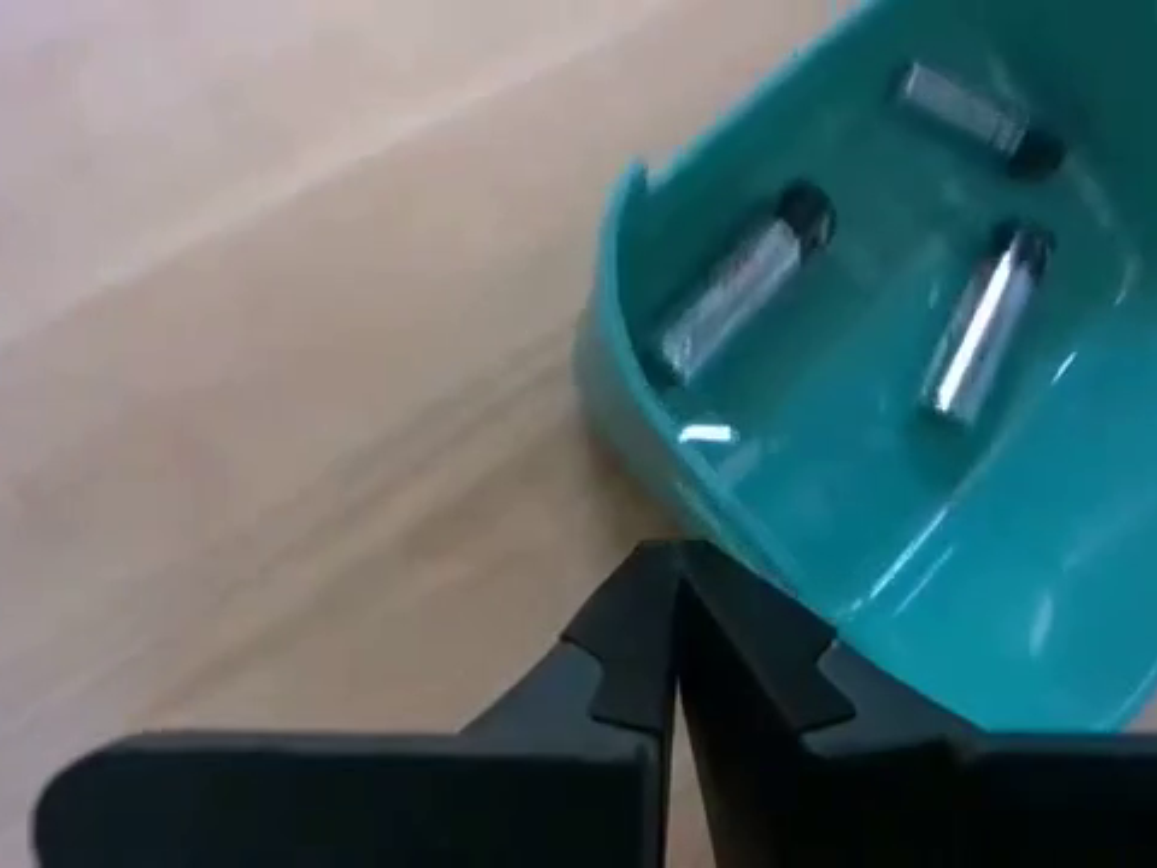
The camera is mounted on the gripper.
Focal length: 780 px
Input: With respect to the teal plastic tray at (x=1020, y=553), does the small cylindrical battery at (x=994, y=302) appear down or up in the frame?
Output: Up
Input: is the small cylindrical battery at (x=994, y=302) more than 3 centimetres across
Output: No
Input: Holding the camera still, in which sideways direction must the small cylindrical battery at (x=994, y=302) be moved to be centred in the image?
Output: Left
